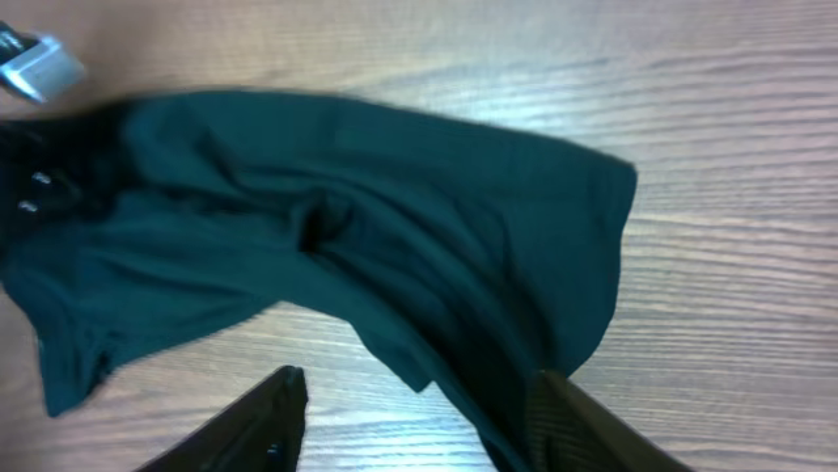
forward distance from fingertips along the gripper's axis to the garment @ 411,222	9.1 inches
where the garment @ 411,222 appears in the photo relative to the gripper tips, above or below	above
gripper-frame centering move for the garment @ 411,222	0.2 inches to the left and 2.2 inches down
